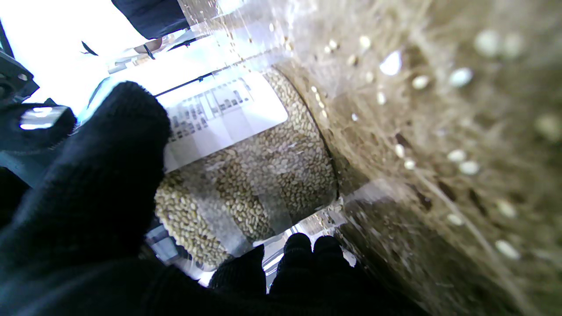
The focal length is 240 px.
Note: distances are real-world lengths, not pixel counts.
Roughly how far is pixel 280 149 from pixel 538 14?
77mm

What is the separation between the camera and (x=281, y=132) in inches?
3.70

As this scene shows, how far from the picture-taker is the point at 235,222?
0.092 m

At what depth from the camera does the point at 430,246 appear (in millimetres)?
64

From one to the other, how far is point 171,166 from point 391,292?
105mm

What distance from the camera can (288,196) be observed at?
0.098m

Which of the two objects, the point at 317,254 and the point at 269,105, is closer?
the point at 269,105

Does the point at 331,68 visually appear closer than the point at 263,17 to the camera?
Yes

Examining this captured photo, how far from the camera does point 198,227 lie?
3.49 inches

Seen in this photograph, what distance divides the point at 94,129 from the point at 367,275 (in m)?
0.128

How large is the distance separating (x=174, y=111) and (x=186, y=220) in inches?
1.64

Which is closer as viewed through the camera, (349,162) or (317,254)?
(349,162)

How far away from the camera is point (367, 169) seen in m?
0.077

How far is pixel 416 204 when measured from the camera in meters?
0.061

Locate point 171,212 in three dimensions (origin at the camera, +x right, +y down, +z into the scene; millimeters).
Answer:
(-41, 18, 86)

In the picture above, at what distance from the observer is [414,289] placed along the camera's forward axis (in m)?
0.085

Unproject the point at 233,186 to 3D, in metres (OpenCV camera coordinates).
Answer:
(-0.019, 0.009, 0.090)

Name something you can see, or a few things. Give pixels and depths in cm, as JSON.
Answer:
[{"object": "grain jar", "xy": [245, 175], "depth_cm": 9.3}]
